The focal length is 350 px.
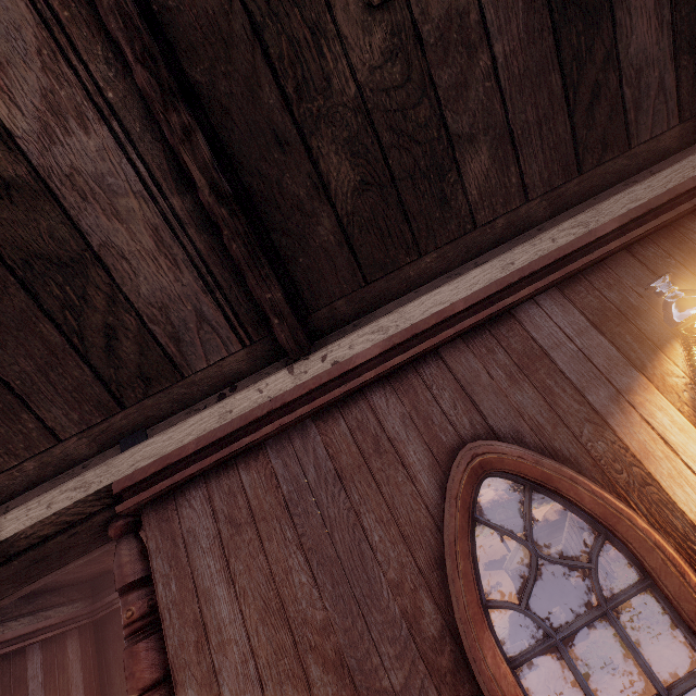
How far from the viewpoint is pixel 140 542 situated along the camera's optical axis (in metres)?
2.39

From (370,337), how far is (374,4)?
82.7 inches

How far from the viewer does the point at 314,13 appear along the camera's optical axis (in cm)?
215

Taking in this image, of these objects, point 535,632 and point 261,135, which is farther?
point 535,632

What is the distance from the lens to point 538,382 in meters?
2.28

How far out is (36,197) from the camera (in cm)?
211

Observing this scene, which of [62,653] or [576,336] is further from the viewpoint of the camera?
[62,653]

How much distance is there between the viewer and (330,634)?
1.90 meters

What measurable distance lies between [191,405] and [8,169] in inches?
70.9

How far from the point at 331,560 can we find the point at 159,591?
107 centimetres

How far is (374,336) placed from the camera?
2.49 metres

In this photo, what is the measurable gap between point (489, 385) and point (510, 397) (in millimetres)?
144

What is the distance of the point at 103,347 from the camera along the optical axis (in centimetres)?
242

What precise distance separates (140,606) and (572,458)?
9.17 ft

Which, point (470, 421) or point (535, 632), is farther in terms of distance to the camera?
point (535, 632)

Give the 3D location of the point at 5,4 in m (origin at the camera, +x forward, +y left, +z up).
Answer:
(1.85, 1.82, 1.82)

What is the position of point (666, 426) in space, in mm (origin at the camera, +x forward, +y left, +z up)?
(2062, -1885, -467)

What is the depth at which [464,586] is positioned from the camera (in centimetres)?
183

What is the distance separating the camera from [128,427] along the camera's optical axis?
8.58 feet

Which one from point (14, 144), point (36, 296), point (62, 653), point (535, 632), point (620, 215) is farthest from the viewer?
point (535, 632)

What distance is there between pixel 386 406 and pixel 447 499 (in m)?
0.67

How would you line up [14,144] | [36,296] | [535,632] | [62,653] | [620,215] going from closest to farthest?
[14,144]
[36,296]
[620,215]
[62,653]
[535,632]

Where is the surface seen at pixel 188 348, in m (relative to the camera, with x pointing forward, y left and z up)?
(2.55, 1.17, 0.00)
